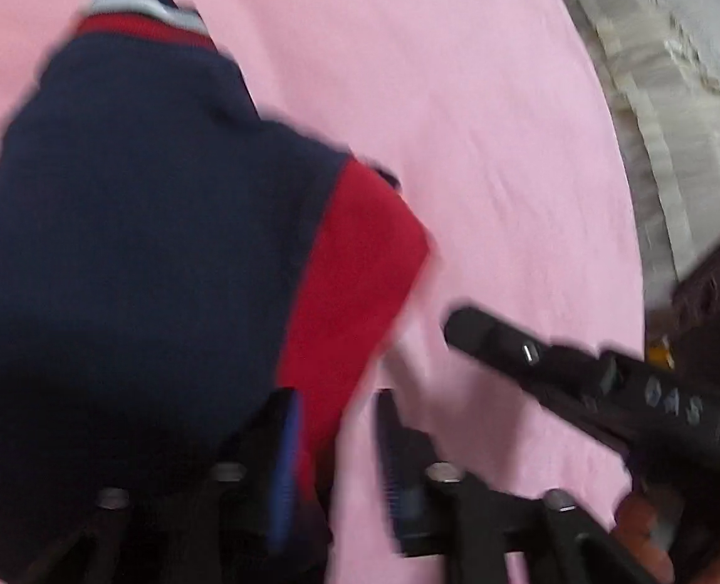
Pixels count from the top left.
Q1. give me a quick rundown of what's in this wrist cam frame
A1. A dark navy garment with red sleeve and striped trim is lying on a pink cloth surface. Black gripper jaws come in from the bottom edge, and another black device with white lettering reaches in from the right, with what look like fingers below it. There's some pale ruffled fabric in the top right corner.

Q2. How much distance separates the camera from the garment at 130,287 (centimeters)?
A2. 11.6

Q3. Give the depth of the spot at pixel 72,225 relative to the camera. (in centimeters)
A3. 10.6

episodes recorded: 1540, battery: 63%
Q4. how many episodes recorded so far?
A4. 1540 episodes

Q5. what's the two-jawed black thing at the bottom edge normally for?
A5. It's a gripper, used to grasp and hold objects.

